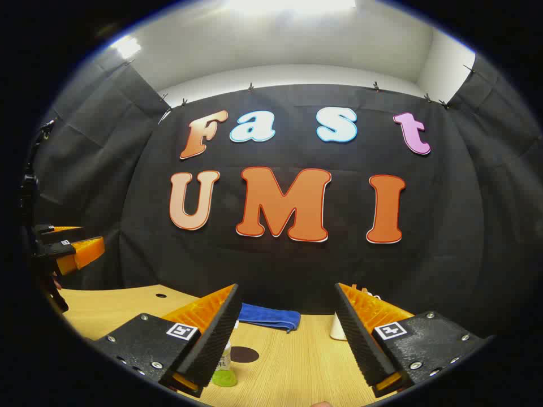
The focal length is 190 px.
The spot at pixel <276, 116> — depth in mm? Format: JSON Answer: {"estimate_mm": 792}
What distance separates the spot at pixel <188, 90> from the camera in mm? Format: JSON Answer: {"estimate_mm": 1159}
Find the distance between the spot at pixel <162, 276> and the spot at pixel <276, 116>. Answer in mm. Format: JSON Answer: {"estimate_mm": 1048}
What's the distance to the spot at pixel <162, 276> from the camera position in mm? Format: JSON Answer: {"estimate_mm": 706}
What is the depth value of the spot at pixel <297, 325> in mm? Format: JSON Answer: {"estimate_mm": 475}
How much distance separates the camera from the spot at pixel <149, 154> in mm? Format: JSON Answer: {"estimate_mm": 898}
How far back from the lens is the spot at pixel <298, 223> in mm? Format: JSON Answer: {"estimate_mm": 624}
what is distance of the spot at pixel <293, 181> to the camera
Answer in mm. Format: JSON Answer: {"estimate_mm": 670}
